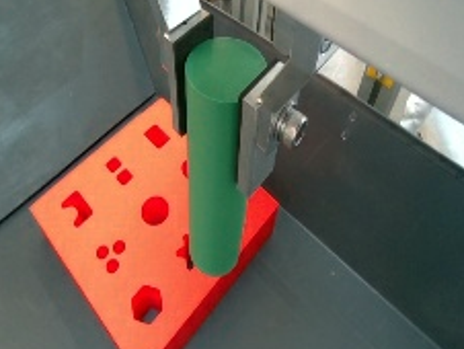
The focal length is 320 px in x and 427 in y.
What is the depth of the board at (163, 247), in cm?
38.5
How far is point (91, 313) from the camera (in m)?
0.397
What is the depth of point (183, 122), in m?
0.147
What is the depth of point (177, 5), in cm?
12.3
